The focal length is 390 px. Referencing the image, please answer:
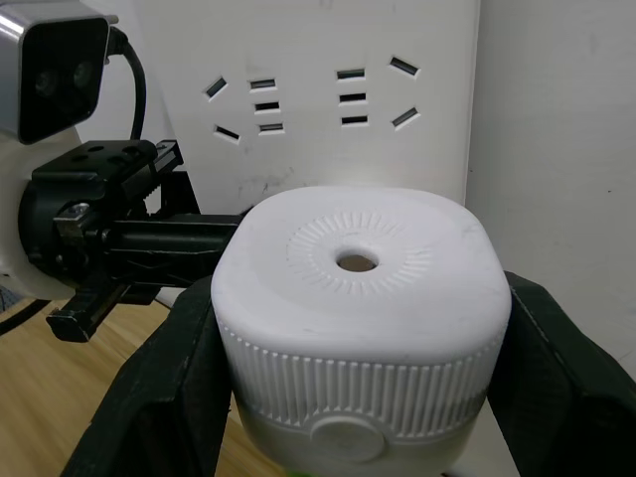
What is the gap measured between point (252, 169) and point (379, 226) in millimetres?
48

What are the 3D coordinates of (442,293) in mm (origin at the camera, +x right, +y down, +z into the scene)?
(23, 10, 69)

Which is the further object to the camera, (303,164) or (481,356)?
(303,164)

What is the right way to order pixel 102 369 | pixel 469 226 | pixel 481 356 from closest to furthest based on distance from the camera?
pixel 481 356
pixel 469 226
pixel 102 369

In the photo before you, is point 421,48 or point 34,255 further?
point 34,255

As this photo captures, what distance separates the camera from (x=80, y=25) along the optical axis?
0.11 meters

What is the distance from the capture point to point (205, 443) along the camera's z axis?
0.07 metres

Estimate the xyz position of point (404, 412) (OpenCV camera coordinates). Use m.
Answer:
(0.015, 0.030, 0.066)

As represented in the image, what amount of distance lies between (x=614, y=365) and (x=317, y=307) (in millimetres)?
49

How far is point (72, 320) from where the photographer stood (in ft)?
0.36

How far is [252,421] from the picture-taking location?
7.6 centimetres

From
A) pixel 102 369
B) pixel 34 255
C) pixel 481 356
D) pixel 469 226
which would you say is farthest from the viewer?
pixel 102 369

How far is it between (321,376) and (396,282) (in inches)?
0.87

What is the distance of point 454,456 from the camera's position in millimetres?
77

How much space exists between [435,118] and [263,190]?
0.05 m

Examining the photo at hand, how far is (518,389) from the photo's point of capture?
72 mm

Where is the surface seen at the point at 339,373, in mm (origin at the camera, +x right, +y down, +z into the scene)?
(4, 21, 62)

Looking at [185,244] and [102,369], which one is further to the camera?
[102,369]

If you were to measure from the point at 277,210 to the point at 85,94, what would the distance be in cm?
7.6

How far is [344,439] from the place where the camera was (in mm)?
69

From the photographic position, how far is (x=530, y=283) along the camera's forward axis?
0.08 meters

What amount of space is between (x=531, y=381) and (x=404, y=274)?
29 mm

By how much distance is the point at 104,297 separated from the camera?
120 millimetres
